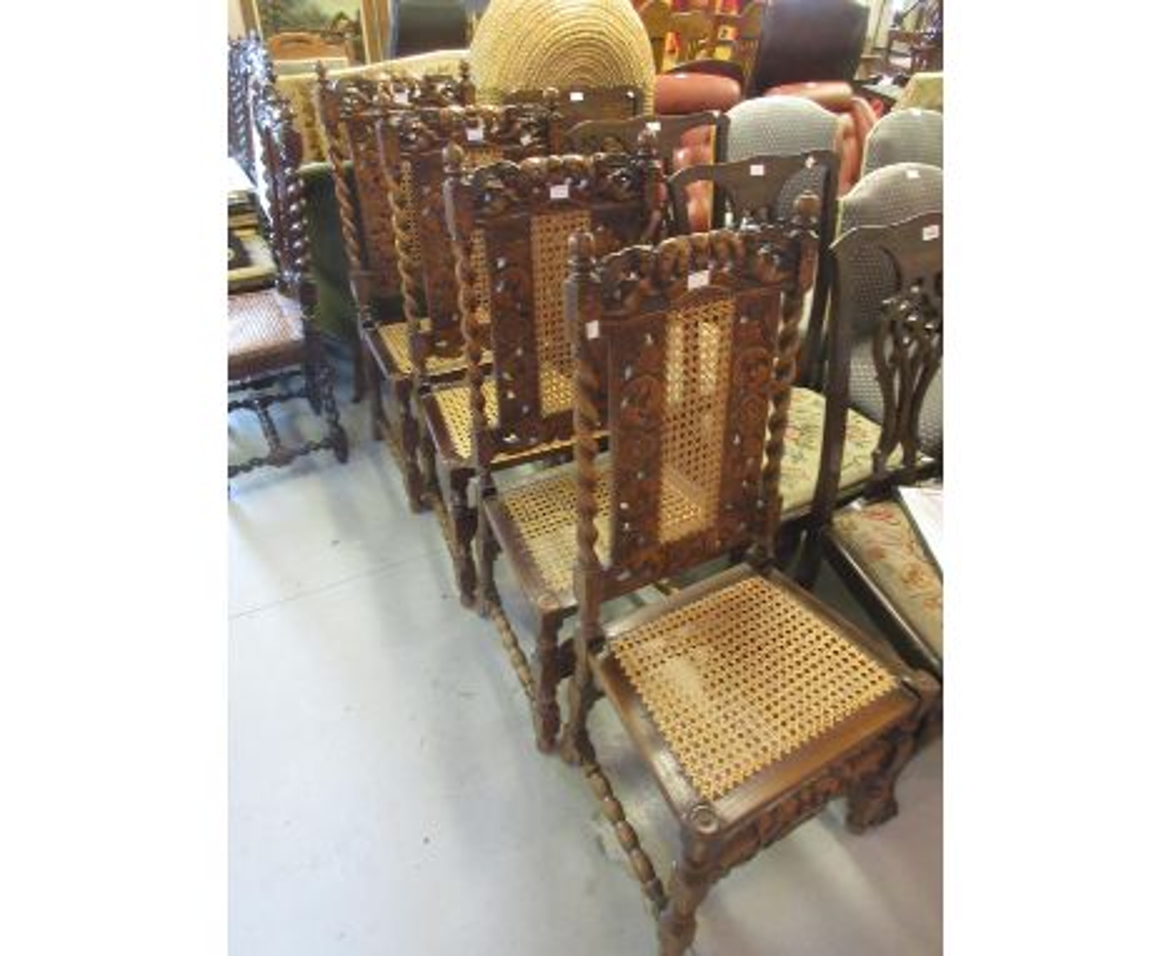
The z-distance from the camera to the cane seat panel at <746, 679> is 4 feet.
